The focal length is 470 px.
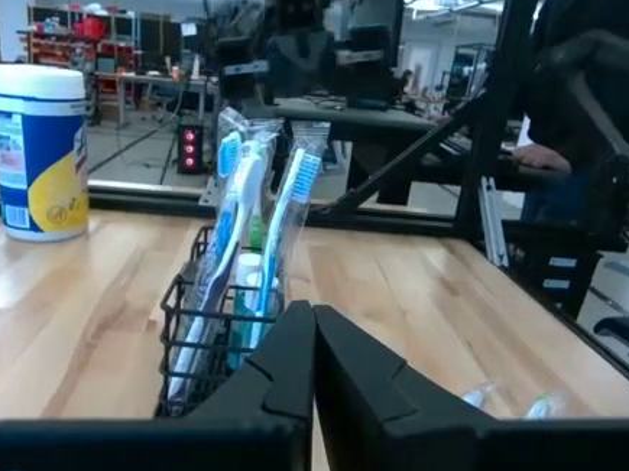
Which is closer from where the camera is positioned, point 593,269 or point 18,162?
point 18,162

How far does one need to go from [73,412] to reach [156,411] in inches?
2.49

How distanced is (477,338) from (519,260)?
39.8 cm

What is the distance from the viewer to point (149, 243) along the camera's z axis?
64.3cm

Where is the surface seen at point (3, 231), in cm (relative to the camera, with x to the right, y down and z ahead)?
(-43.0, -0.5, 60.7)

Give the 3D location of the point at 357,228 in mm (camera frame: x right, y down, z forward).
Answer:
(72, -11, 817)

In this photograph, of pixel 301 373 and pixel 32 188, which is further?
pixel 32 188

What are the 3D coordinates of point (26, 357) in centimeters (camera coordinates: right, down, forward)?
(-24.5, 10.4, 37.3)

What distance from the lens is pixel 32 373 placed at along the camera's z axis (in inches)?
14.08

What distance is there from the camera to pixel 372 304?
56.0 cm

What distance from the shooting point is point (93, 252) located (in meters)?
0.586

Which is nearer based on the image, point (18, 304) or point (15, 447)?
point (15, 447)

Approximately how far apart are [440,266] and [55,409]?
1.762ft

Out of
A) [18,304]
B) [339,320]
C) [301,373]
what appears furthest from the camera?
[18,304]

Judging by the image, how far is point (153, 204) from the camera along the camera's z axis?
30.40 inches

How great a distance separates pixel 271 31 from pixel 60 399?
1.311 feet

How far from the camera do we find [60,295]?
1.563 feet

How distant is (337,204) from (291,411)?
2.470 ft

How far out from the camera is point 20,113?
0.529 meters

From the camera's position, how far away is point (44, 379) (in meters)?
0.353

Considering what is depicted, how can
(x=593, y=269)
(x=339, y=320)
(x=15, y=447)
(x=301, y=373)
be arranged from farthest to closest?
(x=593, y=269)
(x=339, y=320)
(x=301, y=373)
(x=15, y=447)

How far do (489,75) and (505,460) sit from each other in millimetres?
795

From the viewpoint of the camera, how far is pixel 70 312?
447 millimetres
